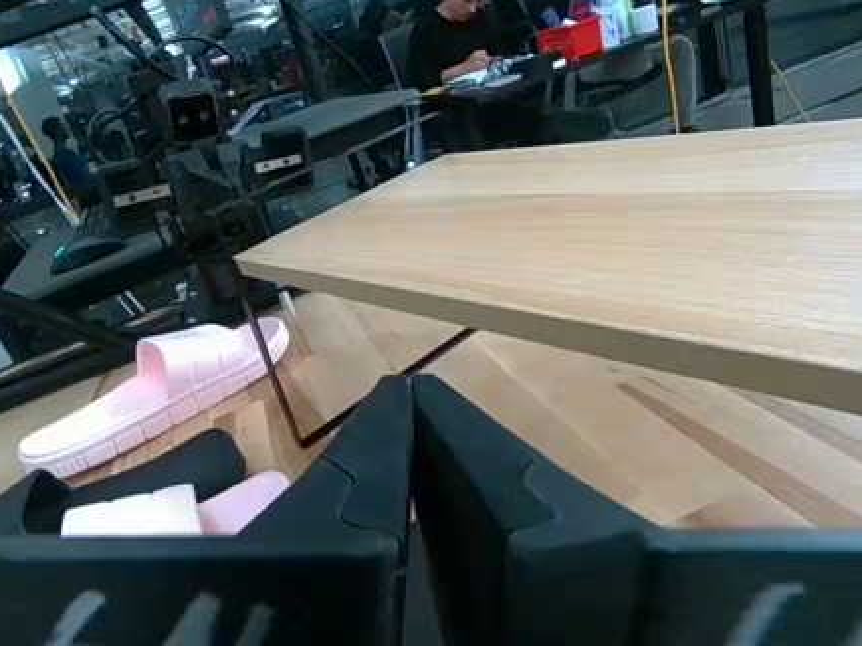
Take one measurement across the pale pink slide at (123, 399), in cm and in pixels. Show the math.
Real size ≈ 21.7 cm
Endpoints: (19, 452), (252, 335)
Size in the image = √((252 − 19)² + (452 − 335)²) = 261 px
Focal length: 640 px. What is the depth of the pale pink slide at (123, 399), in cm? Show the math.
Distance = focal length × real size / size in the image = 640 × 21.7 / 261 = 53.2 cm
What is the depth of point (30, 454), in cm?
51.8
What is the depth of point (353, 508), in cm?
6.2
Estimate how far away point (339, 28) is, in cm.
384.1
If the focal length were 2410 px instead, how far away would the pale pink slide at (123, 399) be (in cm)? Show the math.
Distance = focal length × real size / size in the image = 2410 × 21.7 / 261 = 200.4 cm
